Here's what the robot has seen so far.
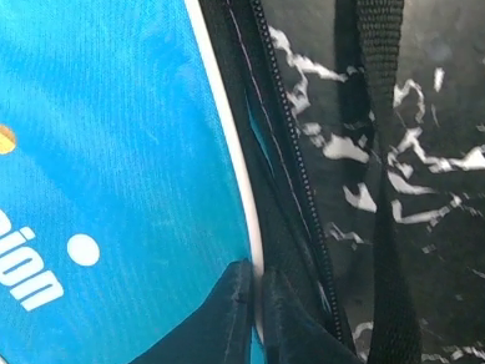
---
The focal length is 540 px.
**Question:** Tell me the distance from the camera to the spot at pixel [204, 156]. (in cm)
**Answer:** 16.0

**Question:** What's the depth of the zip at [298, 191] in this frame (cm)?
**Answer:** 16.9

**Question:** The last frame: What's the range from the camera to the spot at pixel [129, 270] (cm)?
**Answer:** 17.3

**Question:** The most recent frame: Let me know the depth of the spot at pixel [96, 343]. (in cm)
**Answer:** 18.2

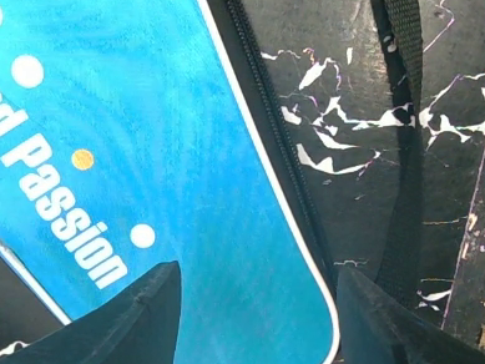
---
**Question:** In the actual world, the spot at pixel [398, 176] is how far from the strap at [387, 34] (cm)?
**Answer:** 5.8

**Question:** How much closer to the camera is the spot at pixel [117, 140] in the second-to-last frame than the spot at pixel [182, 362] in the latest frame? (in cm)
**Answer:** 7.2

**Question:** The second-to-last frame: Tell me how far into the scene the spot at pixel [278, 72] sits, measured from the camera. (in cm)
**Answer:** 16.5

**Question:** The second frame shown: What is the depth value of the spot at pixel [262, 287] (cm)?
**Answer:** 22.2

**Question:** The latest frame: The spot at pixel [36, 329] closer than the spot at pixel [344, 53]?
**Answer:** No

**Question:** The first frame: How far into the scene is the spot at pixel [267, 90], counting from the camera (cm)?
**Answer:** 16.2

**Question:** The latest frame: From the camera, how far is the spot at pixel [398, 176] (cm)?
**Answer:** 22.9

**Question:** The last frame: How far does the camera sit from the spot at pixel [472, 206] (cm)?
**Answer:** 23.2

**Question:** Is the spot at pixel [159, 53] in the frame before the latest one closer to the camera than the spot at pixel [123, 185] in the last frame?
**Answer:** Yes

